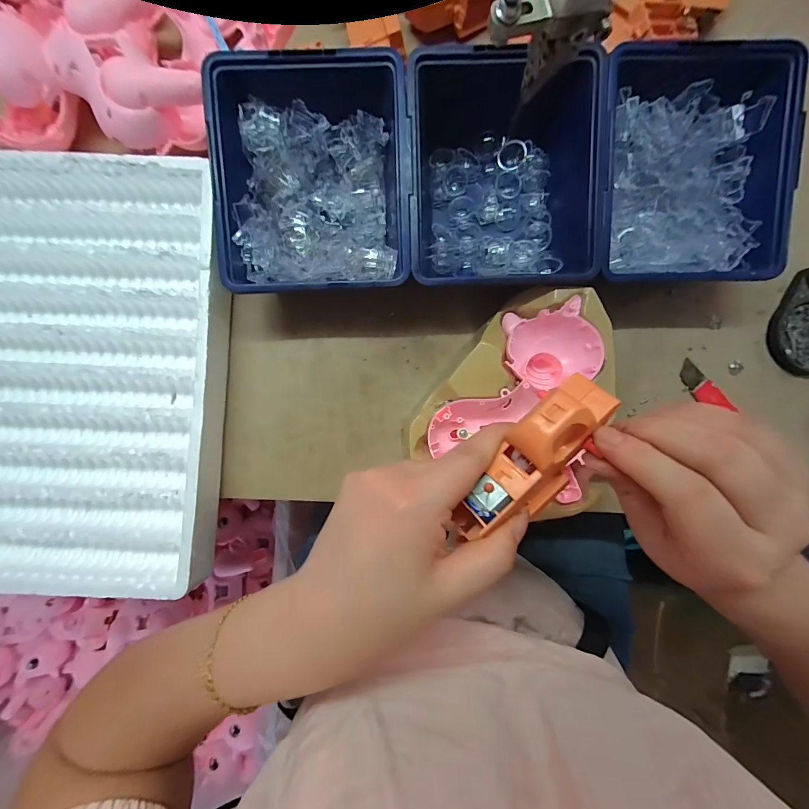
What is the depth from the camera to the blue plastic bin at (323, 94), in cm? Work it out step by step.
Edges: (307, 50), (307, 288)
Physical size parallel to the image plane ≈ 19.3 cm
Size in pixels = 288 - 50 = 238 px
Focal length ≈ 350 px
Depth = focal length · physical size / size in pixels = 350 · 19.3 / 238 = 28.4 cm
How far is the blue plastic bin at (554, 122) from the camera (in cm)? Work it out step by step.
Edges: (511, 45), (511, 282)
Physical size parallel to the image plane ≈ 19.4 cm
Size in pixels = 282 - 45 = 237 px
Depth = focal length · physical size / size in pixels = 350 · 19.4 / 237 = 28.6 cm
